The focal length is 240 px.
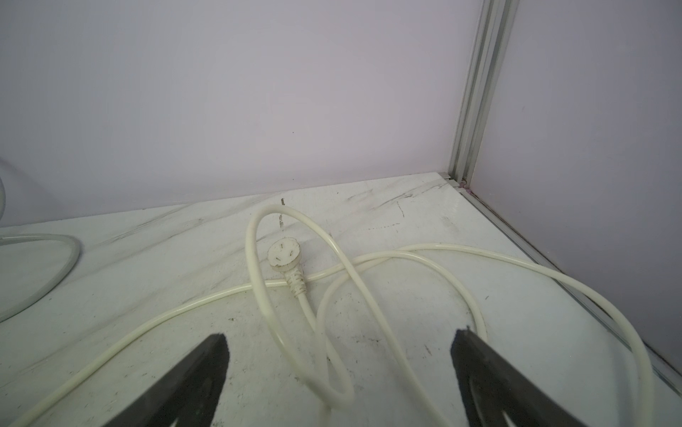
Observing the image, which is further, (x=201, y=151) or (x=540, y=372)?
(x=201, y=151)

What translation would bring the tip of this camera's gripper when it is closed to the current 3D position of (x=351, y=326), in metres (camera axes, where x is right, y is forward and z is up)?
(0.014, 0.119, -0.049)

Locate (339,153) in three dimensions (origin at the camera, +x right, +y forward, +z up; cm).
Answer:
(0.4, 42.0, 8.7)

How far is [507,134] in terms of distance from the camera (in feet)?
1.19

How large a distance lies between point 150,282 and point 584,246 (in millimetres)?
490

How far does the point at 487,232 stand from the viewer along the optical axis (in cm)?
30.3

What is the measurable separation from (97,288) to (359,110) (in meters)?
0.40

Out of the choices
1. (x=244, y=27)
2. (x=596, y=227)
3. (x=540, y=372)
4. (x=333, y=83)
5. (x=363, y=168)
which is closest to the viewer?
(x=540, y=372)

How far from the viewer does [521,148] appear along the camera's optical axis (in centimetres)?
34.1

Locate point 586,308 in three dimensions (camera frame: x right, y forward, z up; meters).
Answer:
(0.229, 0.219, -0.088)

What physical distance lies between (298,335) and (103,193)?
40.8cm

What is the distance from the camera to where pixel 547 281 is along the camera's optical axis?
9.60 inches

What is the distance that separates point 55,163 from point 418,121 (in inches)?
22.40

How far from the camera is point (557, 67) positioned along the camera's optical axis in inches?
11.16

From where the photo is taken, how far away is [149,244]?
311 mm

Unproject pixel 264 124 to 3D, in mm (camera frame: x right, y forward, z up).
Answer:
(-114, 377, 121)

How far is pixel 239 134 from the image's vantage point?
0.38 meters

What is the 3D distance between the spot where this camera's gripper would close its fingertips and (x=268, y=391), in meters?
0.12

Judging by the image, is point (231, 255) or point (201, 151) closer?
point (231, 255)

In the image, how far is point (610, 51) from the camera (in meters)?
0.23

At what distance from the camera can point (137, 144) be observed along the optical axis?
0.36 meters

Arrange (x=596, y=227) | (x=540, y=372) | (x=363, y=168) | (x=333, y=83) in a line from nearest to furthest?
1. (x=540, y=372)
2. (x=596, y=227)
3. (x=333, y=83)
4. (x=363, y=168)

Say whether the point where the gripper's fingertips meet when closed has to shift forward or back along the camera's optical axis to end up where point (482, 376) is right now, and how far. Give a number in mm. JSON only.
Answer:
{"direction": "back", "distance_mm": 17}

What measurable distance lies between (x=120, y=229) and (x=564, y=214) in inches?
23.10

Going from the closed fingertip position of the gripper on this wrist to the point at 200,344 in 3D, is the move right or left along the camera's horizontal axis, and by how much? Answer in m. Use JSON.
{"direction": "left", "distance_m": 0.047}

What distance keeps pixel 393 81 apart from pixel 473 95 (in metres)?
0.13

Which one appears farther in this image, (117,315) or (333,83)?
(333,83)
